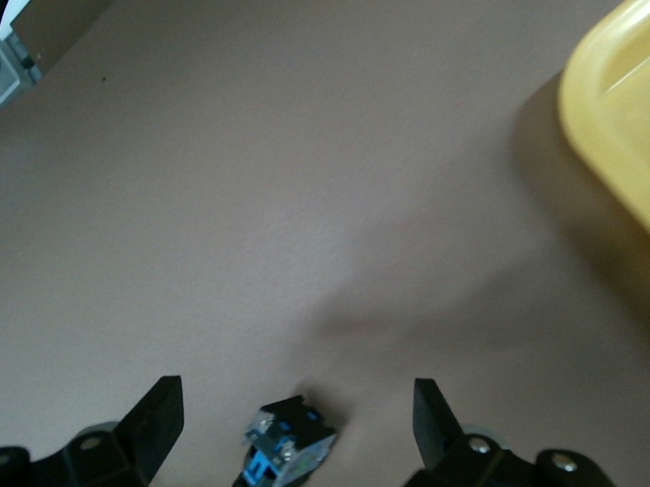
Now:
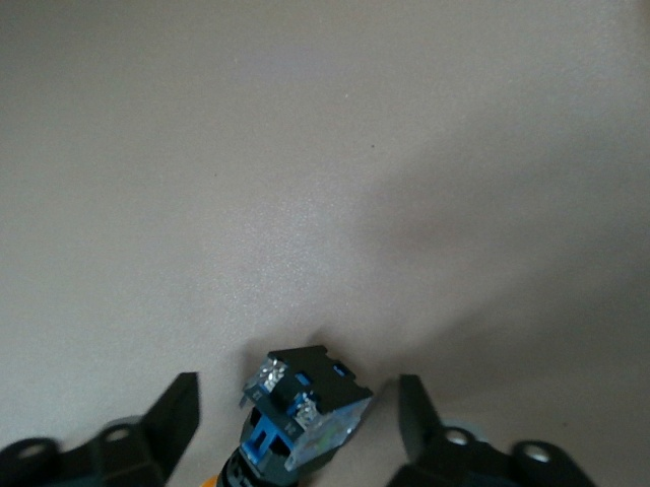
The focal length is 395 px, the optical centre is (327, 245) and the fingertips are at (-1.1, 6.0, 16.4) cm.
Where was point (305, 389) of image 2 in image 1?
[286, 433]
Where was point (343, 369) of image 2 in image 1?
[316, 414]
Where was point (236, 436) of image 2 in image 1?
[239, 466]
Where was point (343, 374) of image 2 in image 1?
[315, 418]
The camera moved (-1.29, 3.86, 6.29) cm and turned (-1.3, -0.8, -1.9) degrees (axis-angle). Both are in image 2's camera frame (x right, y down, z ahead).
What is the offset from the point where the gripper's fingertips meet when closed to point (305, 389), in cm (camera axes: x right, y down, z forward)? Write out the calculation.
In image 1: (286, 433)
Lens distortion: small
Without the rotation = (286, 433) rotated by (1.3, 0.8, 1.9) degrees = (286, 421)
Disparity in y = 421 - 389 = 32 px
Pixels from centre = 421 - 245 = 176 px
Depth = (focal length · move down - pixels from centre · move ahead) / disparity = (395 · 3.86 - 176 · 6.29) / 32 = (1524.7 - 1107.04) / 32 = 417.66 / 32 = 13.1 cm
Right of the camera = (x - centre x) · depth / focal length = (305 - 327) · 13.1 / 395 = -0.7 cm
Down from the camera = (y - centre y) · depth / focal length = (389 - 245) · 13.1 / 395 = 4.8 cm
Offset = (right, down, depth) - fingertips = (-0.7, 4.8, 13.1) - (-1.1, 6.0, 16.4) = (0.4, -1.2, -3.3) cm
Between the fingers? maybe
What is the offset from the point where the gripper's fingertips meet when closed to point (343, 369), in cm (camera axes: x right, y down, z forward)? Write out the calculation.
In image 1: (316, 414)
Lens distortion: small
Without the rotation = (316, 414) rotated by (1.3, 0.8, 1.9) degrees = (316, 403)
Disparity in y = 403 - 369 = 34 px
Pixels from centre = 403 - 245 = 158 px
Depth = (focal length · move down - pixels from centre · move ahead) / disparity = (395 · 3.86 - 158 · 6.29) / 34 = (1524.7 - 993.82) / 34 = 530.88 / 34 = 15.6 cm
Right of the camera = (x - centre x) · depth / focal length = (343 - 327) · 15.6 / 395 = 0.6 cm
Down from the camera = (y - centre y) · depth / focal length = (369 - 245) · 15.6 / 395 = 4.9 cm
Offset = (right, down, depth) - fingertips = (0.6, 4.9, 15.6) - (-1.1, 6.0, 16.4) = (1.7, -1.1, -0.8) cm
Between the fingers? maybe
